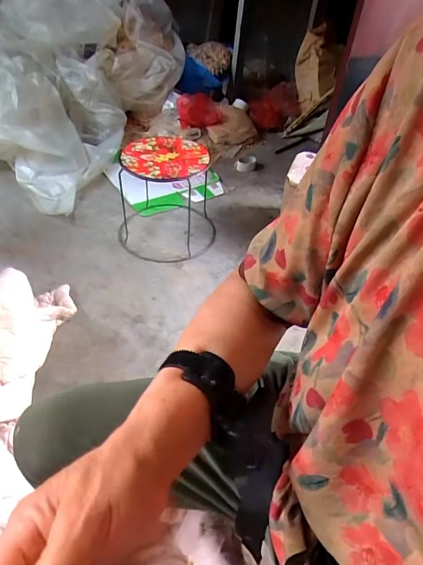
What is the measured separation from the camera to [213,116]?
2.02 m

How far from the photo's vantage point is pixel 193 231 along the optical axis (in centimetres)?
140.9

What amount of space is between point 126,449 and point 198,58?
2.35 metres

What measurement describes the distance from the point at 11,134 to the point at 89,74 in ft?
1.45

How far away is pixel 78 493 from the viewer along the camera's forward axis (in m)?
0.20

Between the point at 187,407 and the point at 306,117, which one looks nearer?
the point at 187,407

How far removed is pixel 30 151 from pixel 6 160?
12.1 cm

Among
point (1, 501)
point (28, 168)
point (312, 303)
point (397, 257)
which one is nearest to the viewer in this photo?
point (397, 257)

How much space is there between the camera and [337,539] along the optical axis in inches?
10.67

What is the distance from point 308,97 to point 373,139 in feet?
7.95

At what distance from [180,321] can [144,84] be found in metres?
1.44

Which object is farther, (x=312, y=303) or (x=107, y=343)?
(x=107, y=343)

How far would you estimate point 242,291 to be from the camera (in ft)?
1.15

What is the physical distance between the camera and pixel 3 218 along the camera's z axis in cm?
135.1

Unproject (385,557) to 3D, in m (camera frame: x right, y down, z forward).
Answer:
(0.114, 0.180, 0.245)

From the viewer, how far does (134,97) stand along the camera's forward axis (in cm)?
188.5

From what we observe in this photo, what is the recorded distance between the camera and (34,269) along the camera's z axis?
114.0 centimetres

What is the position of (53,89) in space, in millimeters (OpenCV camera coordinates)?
(-673, -818, 1589)

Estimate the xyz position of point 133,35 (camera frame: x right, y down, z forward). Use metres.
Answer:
(-0.370, -1.174, 1.781)

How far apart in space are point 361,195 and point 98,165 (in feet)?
5.12

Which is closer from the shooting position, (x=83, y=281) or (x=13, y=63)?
(x=83, y=281)

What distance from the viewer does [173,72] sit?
1952 millimetres

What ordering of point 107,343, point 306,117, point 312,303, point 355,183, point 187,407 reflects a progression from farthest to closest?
point 306,117 → point 107,343 → point 312,303 → point 187,407 → point 355,183
